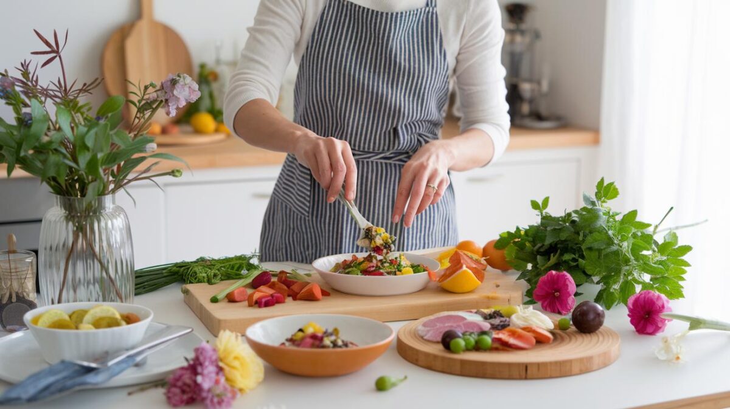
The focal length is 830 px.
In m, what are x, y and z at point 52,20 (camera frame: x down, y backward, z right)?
(-0.65, -2.93, -1.11)

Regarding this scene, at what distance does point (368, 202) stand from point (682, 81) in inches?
53.1

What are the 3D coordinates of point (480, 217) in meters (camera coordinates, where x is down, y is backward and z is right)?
(0.05, -3.00, 0.42)

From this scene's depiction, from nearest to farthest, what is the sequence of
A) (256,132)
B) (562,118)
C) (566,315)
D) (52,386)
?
(52,386) < (566,315) < (256,132) < (562,118)

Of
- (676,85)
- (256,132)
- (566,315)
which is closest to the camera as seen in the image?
(566,315)

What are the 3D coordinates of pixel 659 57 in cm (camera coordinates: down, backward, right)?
(-48, -270, 96)

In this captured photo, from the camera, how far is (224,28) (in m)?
3.15

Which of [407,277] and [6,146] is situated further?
[407,277]

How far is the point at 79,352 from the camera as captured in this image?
3.24ft

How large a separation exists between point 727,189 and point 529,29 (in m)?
1.25

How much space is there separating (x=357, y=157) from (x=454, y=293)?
21.6 inches

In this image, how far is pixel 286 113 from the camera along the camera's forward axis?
3.13 metres

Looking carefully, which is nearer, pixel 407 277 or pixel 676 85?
pixel 407 277

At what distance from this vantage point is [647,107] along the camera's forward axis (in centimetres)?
277

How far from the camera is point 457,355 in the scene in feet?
3.49

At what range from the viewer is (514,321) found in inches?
45.6

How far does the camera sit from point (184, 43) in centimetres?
307

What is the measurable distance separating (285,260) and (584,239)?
73 cm

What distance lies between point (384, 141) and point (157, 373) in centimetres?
93

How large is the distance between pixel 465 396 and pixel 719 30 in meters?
1.85

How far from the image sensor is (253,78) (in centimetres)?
173

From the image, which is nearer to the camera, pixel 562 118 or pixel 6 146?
pixel 6 146

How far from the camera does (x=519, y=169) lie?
2982mm
